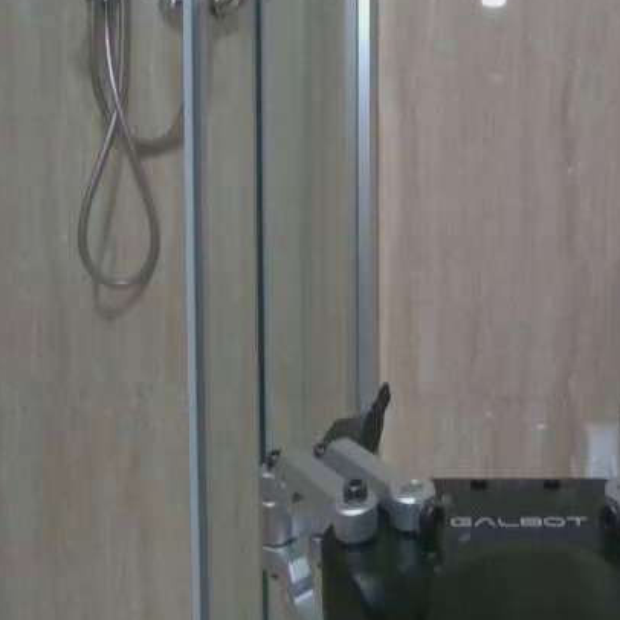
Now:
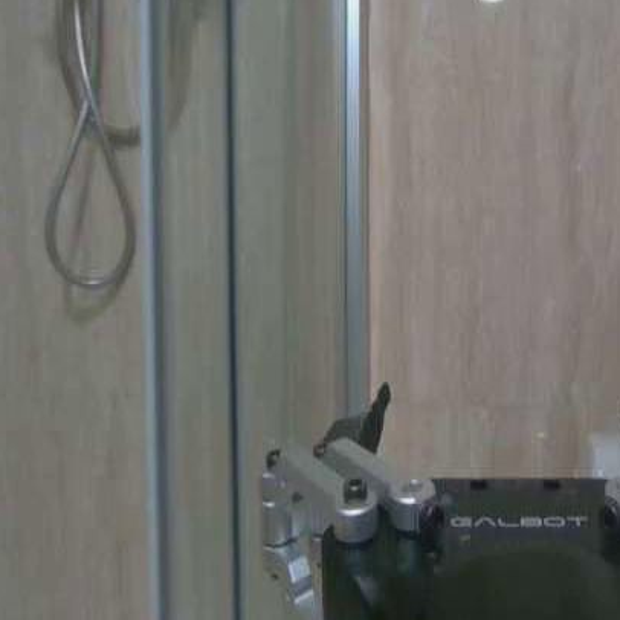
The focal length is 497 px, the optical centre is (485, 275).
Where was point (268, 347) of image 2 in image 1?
[289, 339]
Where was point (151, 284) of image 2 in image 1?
[195, 281]
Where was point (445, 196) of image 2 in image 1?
[449, 200]
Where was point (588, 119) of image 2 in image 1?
[584, 128]
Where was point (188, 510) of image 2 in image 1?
[224, 482]
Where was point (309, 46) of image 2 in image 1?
[323, 62]
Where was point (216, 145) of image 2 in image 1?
[247, 158]
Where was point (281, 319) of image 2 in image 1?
[300, 315]
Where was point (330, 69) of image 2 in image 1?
[342, 82]
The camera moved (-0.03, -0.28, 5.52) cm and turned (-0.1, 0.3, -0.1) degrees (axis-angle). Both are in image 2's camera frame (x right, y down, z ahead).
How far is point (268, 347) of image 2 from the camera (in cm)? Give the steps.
Same point in image 1: (289, 339)
Lens distortion: small, but non-square pixels can throw off triangulation
Estimated depth: about 56.7 cm
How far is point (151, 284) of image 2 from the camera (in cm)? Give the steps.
Same point in image 1: (195, 281)
Lens distortion: small
Corrected for the turn = (195, 281) rotated by (0.1, -0.3, 0.1) degrees = (191, 280)
Parallax in x = 191 - 151 = 40 px
Pixels from centre = 191 - 485 = -294 px
Depth = (focal length * move right - pixels from centre * move ahead) / parallax = (497 * (-0.03) - (-294) * 5.52) / 40 = (-14.91 - (-1622.88)) / 40 = 1607.97 / 40 = 40.2 cm
